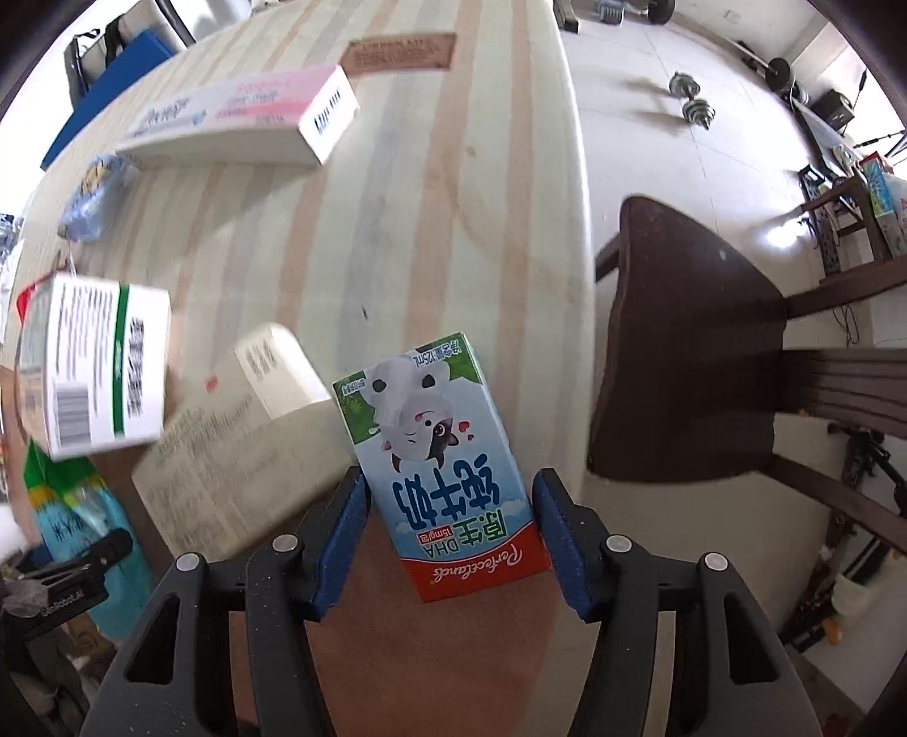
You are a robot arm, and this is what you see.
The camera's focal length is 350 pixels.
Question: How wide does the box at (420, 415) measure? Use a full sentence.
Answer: The box at (420, 415) has a width of 44 millimetres.

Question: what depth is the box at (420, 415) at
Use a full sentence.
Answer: In camera coordinates, the box at (420, 415) has a depth of 103 millimetres.

